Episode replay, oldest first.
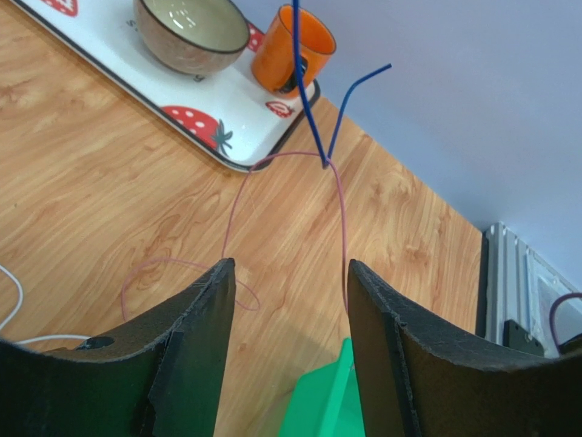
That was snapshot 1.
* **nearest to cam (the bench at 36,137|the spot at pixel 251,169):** the bench at 36,137
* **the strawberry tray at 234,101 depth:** 0.49 m
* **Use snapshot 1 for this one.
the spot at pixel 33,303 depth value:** 0.27 m
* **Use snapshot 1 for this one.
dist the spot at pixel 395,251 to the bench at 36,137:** 0.41 m
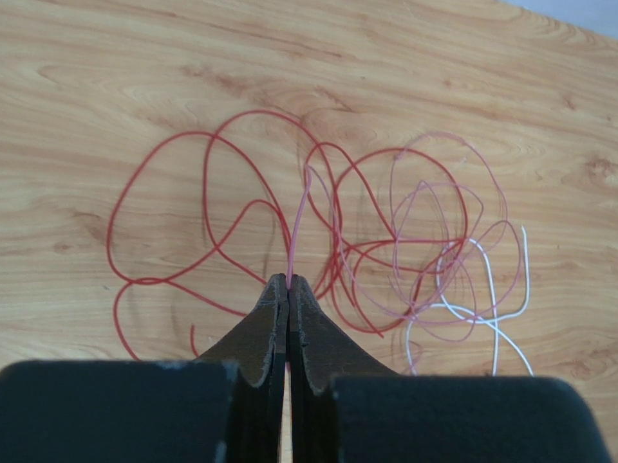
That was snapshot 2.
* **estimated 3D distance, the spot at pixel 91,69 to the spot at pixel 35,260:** 0.12 m
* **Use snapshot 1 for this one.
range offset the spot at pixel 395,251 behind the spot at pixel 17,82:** 0.16 m
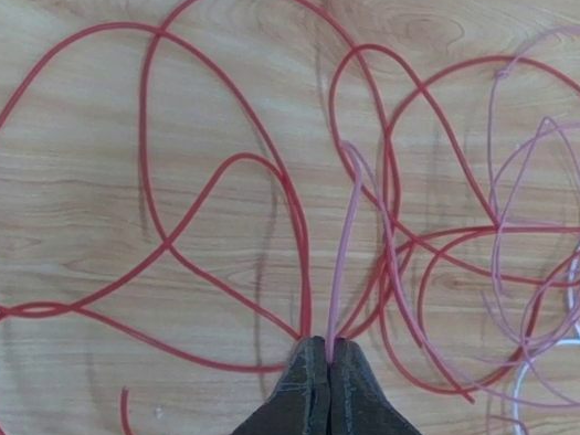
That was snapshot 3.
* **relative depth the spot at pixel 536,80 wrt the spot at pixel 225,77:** 0.05 m
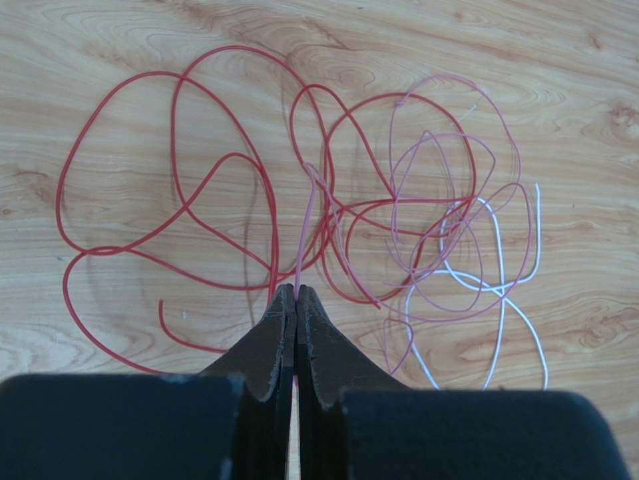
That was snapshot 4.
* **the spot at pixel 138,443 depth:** 0.03 m
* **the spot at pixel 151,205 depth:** 0.23 m
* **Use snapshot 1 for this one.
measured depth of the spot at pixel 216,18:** 0.45 m
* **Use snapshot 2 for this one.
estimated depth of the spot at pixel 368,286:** 0.31 m
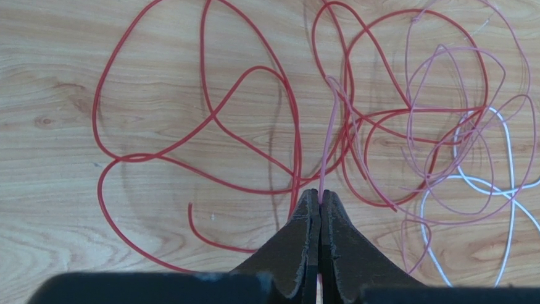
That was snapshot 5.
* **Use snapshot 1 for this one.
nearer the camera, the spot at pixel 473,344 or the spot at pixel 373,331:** the spot at pixel 473,344
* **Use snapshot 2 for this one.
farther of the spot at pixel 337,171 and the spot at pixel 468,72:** the spot at pixel 468,72
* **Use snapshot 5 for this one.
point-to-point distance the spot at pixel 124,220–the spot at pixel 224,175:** 0.06 m
